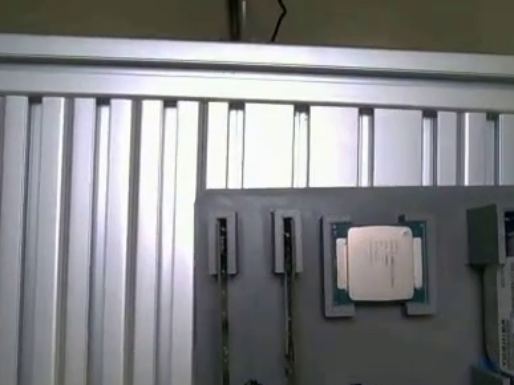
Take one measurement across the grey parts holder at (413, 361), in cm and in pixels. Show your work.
Actual size ≈ 16.9 cm
Opposite edges: (194, 359), (482, 356)
Size in pixels = √((482 - 194)² + (359 - 356)²) = 288 px
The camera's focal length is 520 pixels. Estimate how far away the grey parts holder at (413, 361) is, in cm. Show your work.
Depth = focal length · actual size / size in pixels = 520 · 16.9 / 288 = 30.5 cm
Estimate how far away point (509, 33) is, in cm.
118.3
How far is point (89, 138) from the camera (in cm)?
31.4
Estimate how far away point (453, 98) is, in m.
0.324
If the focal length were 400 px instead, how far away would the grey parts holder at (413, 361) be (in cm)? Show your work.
Depth = focal length · actual size / size in pixels = 400 · 16.9 / 288 = 23.5 cm
